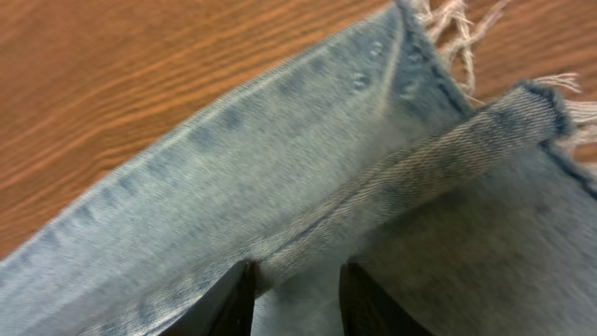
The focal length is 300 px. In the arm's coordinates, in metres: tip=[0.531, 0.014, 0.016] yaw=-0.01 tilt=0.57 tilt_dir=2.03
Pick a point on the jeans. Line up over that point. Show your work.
Jeans: pixel (342, 162)
Spot straight below the gripper: (311, 261)
Offset right in the picture: about 0.013 m
Offset up in the picture: about 0.038 m
Picture right, in the arm's axes = (cos(yaw), sin(yaw)) = (cos(-0.01), sin(-0.01)) = (1.000, -0.010)
Picture up, in the arm's axes = (-sin(yaw), cos(yaw)) = (0.010, 1.000)
Move = offset right * picture right + offset up * picture up = 0.013 * (1.000, -0.010) + 0.038 * (0.010, 1.000) = (0.013, 0.038) m
New position = tip + move = (0.531, 0.014) + (0.013, 0.038) = (0.544, 0.052) m
Distance to move = sqrt(0.013^2 + 0.038^2) = 0.040 m
Lined up already (within 0.02 m)? 0.040 >= 0.02, so no
